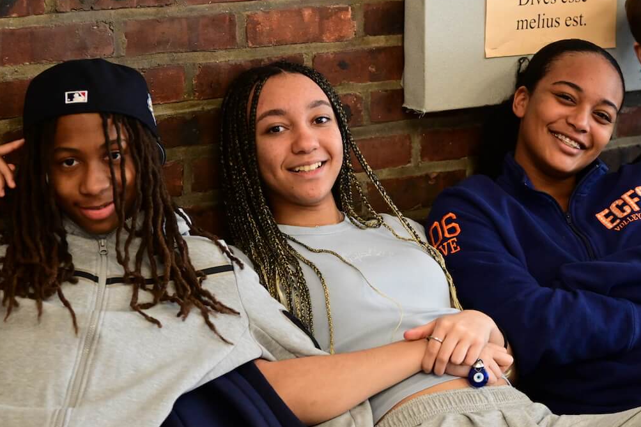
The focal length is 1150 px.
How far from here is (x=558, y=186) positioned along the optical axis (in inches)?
94.0

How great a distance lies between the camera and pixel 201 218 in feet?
7.56

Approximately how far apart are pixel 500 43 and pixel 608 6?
30 centimetres

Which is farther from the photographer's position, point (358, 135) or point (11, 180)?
point (358, 135)

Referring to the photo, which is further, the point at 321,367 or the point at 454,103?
the point at 454,103

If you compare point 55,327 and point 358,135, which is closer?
point 55,327

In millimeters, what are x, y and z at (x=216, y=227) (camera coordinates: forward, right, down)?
(2327, -207, 29)

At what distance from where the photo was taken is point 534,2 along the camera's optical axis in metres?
2.51

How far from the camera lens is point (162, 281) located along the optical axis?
6.26 ft

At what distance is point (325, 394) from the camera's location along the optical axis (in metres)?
1.91

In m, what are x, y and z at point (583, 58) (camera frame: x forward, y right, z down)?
(2.35, 0.54, -0.32)

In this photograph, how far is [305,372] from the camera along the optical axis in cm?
192

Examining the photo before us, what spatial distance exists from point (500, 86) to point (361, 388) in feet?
2.85

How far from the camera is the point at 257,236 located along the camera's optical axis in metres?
2.16

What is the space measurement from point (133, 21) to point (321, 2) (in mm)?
394

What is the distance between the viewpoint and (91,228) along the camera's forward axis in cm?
196

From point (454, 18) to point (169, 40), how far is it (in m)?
0.61

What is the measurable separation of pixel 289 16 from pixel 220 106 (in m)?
0.23

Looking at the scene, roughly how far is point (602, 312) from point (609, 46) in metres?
0.79

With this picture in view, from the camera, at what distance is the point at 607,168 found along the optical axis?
94.3 inches

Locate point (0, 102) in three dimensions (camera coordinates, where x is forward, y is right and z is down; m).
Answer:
(2.09, -0.56, -0.20)
